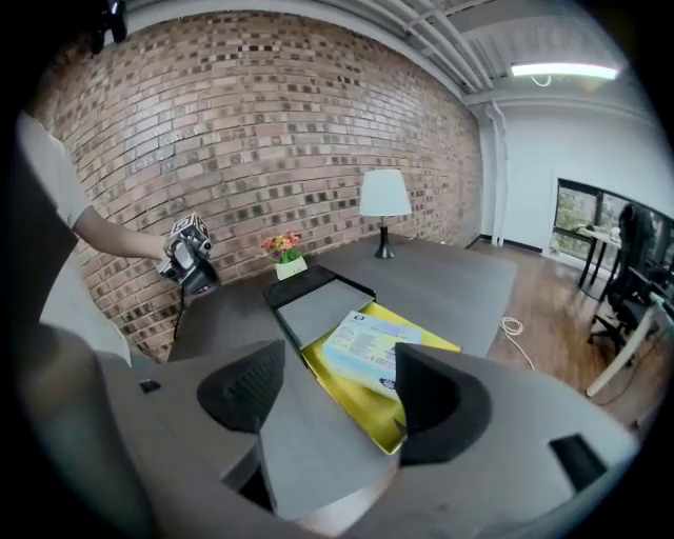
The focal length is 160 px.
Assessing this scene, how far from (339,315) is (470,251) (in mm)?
704

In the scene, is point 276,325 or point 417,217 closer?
point 276,325

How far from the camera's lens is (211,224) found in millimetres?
571

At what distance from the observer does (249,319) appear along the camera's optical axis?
0.44 meters

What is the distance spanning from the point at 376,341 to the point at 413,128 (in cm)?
154.6

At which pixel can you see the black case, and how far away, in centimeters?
[315,301], 37.0 centimeters

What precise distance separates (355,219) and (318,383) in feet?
2.86

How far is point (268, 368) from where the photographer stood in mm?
70

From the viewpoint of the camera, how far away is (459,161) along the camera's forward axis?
1468 mm

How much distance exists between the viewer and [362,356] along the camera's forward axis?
196 mm

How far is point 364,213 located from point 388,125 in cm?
85.1

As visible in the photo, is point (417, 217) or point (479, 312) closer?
point (479, 312)

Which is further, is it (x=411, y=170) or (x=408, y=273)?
(x=411, y=170)

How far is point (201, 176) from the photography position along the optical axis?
48.8cm

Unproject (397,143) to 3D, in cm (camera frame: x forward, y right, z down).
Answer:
(93.8, 42.7, -89.7)

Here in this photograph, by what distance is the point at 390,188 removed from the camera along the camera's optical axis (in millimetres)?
525

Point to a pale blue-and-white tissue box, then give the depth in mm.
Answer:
[374,341], 215 mm

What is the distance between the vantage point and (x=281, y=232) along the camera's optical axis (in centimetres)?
74.7

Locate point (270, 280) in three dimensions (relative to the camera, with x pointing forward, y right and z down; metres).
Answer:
(0.664, -0.300, 0.057)
